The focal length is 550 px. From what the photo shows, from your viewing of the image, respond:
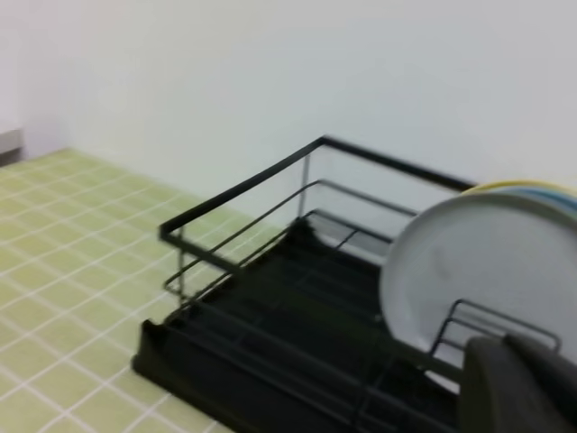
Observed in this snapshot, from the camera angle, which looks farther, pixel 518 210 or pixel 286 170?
pixel 286 170

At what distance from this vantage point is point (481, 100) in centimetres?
56.0

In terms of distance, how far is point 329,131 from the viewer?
660 mm

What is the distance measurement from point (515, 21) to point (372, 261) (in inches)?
11.78

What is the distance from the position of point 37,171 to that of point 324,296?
47.8 centimetres

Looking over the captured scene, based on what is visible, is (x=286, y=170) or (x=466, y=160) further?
(x=286, y=170)

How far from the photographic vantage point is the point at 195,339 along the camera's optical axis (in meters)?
0.505

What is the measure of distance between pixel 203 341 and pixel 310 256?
196 mm

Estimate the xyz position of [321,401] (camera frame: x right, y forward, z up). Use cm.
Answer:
(3.6, 45.8, -14.1)

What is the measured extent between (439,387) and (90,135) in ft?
2.108

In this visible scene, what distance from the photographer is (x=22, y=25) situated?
0.833 metres

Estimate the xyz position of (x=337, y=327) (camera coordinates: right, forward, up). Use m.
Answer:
(0.041, 0.381, -0.066)

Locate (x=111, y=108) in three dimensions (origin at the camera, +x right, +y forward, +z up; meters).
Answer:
(-0.248, 0.817, 0.183)

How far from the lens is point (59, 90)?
853mm

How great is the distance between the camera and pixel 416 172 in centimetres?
62.0

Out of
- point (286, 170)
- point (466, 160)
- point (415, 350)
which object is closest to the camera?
point (415, 350)

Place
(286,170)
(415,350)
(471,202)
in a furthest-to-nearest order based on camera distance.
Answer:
(286,170), (471,202), (415,350)

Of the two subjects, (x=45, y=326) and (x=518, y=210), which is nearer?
(x=518, y=210)

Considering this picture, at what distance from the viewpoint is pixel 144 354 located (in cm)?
46.3

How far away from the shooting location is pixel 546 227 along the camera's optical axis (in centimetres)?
41.9

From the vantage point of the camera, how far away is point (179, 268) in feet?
1.584

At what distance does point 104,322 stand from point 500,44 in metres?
0.464

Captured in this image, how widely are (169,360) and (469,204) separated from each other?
11.09 inches
